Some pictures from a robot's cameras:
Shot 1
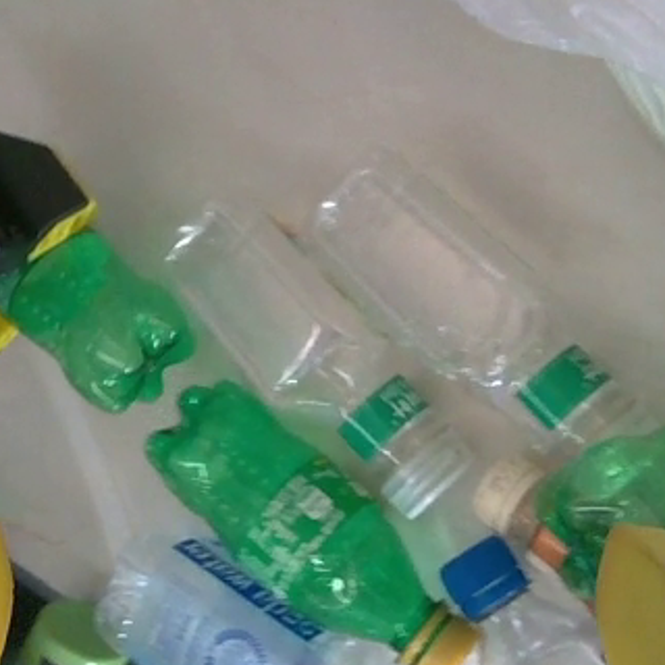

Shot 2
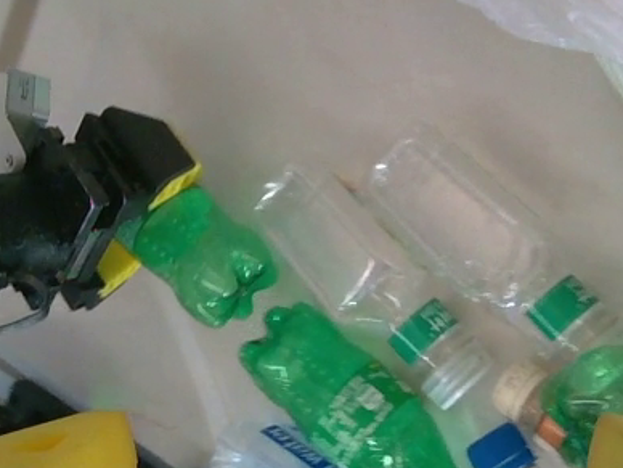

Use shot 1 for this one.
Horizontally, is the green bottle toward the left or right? Left.
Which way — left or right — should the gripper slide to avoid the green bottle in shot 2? Right.
